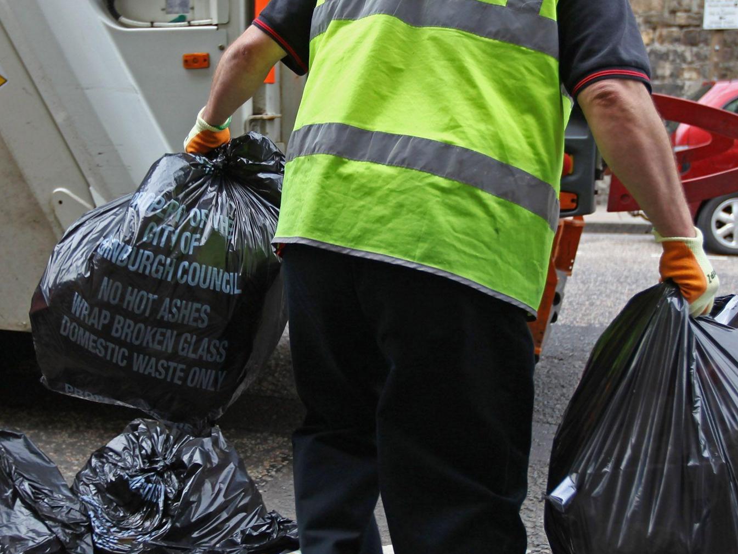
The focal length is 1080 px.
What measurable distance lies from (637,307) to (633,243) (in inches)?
292

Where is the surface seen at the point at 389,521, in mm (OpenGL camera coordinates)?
(33, -408, -1814)

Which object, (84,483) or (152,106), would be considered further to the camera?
(152,106)

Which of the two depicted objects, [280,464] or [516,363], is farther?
[280,464]

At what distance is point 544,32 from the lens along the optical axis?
68.4 inches

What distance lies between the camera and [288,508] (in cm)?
298

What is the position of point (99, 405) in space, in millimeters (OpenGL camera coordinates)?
(-1000, -477, -3926)

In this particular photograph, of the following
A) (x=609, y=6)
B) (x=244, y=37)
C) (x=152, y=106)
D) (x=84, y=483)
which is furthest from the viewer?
(x=152, y=106)

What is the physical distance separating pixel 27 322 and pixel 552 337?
2731mm

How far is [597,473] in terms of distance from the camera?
181 cm

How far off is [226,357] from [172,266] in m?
0.24

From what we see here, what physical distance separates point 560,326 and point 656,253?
9.89ft

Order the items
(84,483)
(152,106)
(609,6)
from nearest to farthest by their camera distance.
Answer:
(609,6) → (84,483) → (152,106)

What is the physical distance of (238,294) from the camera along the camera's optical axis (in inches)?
92.9

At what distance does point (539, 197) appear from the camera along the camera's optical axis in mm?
1769

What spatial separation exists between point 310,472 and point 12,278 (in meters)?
1.84

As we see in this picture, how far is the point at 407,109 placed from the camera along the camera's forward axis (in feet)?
5.79

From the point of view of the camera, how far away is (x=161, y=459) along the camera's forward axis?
99.2 inches

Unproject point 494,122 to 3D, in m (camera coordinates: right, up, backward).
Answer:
(0.19, 0.24, -1.72)

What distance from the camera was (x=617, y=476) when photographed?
1793 mm

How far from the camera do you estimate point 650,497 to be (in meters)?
1.77

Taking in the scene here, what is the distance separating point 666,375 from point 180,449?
119 cm

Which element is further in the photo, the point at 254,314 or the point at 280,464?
the point at 280,464
